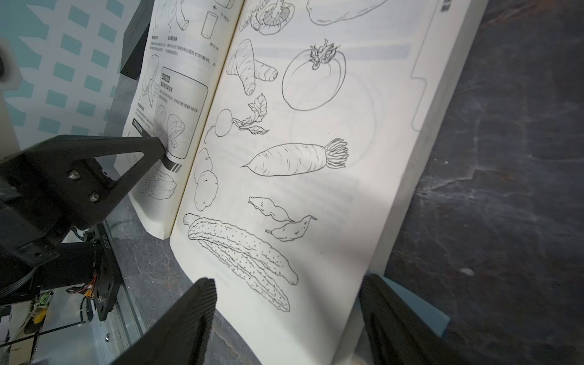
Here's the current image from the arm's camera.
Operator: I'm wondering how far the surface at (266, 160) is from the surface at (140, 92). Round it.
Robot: 20 cm
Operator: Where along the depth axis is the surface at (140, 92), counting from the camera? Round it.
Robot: 24 cm
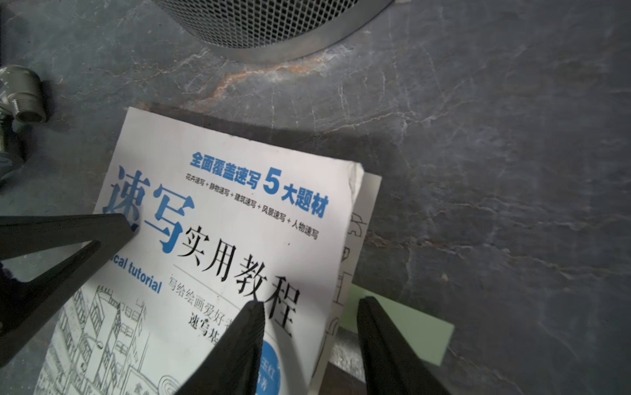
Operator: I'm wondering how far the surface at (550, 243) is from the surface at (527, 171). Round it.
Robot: 3 cm
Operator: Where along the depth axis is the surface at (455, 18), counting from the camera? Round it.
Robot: 12 cm
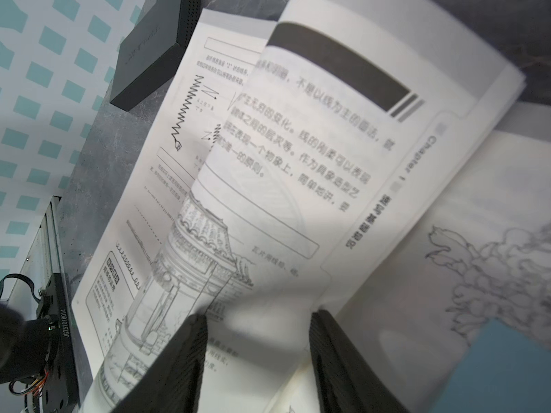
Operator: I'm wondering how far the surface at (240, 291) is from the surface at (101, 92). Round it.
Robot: 54 cm
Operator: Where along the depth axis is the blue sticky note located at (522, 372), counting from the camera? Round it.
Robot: 9 cm
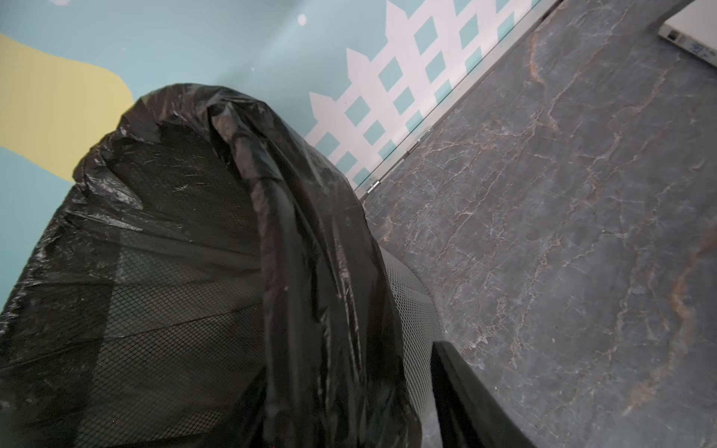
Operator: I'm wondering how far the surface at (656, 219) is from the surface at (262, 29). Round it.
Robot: 40 cm
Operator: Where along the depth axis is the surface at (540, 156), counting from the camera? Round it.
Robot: 29 cm
